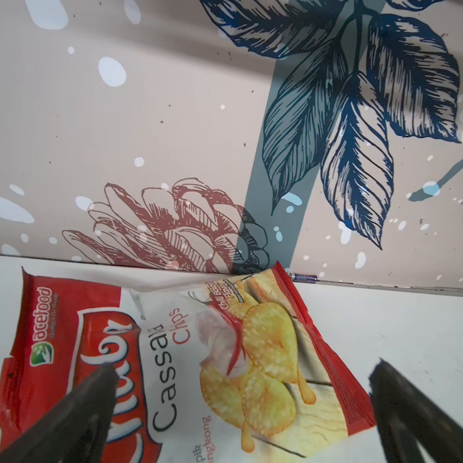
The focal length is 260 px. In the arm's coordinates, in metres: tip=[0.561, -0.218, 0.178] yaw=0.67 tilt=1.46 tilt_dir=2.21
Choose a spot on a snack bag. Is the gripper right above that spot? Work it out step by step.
Snack bag: at (178, 361)
Going straight down, the gripper lands: below the picture
Offset right in the picture ≈ -0.024 m
Offset up in the picture ≈ 0.063 m
Picture right, in the arm's axes = (cos(yaw), sin(yaw)) = (cos(0.67), sin(0.67)) = (0.784, 0.621)
Picture up, in the arm's axes = (-sin(yaw), cos(yaw)) = (-0.621, 0.784)
Move = offset right · picture right + offset up · picture up = -0.024 · (0.784, 0.621) + 0.063 · (-0.621, 0.784) = (-0.058, 0.034) m
Goal = tip + move = (0.561, -0.218) + (-0.058, 0.034) = (0.503, -0.184) m
Distance to move = √((-0.058)² + 0.034²) = 0.067 m
Lined up (within 0.02 m)? 0.067 ≥ 0.02, so no
